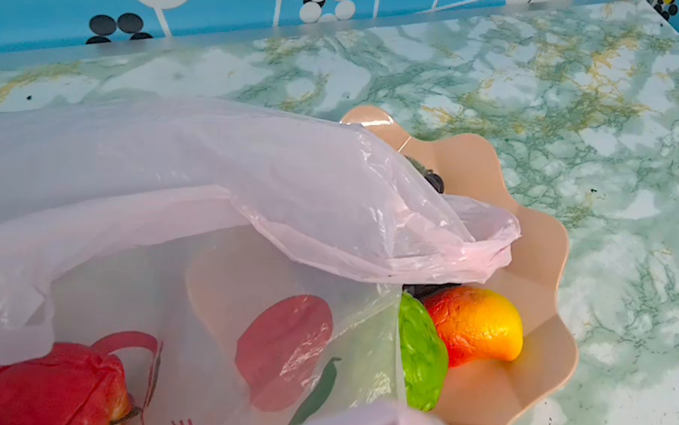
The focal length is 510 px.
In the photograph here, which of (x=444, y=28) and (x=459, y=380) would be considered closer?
(x=459, y=380)

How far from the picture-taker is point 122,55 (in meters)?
0.50

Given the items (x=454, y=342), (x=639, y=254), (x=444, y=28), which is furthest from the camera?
(x=444, y=28)

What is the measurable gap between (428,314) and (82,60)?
363 mm

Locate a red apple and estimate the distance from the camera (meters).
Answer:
(39, 416), 0.279 meters

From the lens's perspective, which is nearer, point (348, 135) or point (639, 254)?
point (348, 135)

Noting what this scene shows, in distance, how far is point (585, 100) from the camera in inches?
21.58

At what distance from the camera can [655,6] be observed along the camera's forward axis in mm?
744

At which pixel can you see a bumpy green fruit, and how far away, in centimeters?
[420, 358], 27.9 centimeters

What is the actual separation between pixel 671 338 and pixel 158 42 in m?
0.54

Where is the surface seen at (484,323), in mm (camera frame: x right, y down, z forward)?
(97, 68, 322)

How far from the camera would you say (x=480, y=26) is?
603 mm

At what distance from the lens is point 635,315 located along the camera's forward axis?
1.307 ft

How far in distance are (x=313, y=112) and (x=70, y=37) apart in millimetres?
223

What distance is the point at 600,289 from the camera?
1.345 feet

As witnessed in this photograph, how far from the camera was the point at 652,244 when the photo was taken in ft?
1.45

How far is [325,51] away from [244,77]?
8.9 centimetres

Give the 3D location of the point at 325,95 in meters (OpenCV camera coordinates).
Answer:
(-0.009, -0.108, 0.502)

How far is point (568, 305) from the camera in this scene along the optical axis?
0.40 metres
